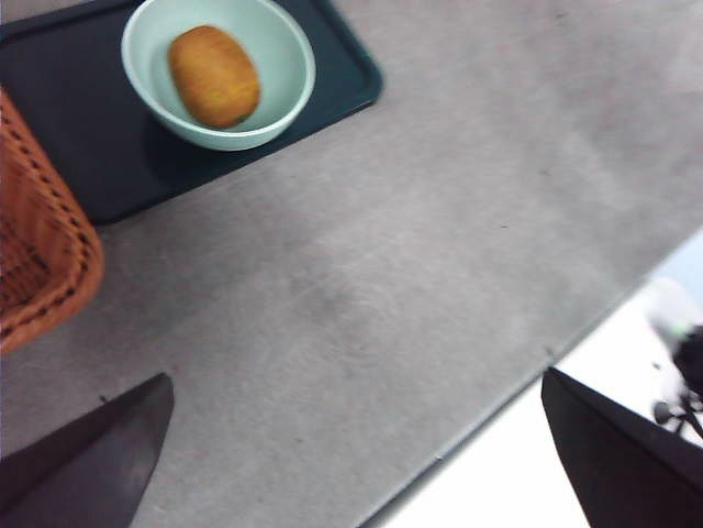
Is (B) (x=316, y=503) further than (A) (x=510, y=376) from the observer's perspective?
No

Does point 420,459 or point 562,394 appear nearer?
point 562,394

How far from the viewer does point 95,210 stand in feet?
1.08

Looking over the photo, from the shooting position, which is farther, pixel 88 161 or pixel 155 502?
pixel 88 161

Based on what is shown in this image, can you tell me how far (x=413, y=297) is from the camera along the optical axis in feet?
1.24

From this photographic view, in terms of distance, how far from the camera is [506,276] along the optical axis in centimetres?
40.8

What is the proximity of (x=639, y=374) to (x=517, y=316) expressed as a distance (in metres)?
0.11

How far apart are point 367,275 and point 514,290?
125 mm

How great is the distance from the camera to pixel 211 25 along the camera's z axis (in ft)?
1.19

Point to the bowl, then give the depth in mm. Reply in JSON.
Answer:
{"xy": [287, 56], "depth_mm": 368}

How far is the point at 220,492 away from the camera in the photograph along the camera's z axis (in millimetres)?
306

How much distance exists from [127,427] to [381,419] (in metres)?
0.26

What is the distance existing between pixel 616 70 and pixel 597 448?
534 millimetres

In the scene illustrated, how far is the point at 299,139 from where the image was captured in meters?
0.40

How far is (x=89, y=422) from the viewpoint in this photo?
0.10 meters

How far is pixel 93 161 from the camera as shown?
1.119 ft

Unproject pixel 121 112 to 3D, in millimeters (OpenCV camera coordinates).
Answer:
(-171, -109, 359)

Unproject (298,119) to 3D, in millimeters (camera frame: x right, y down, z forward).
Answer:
(-49, -116, 397)
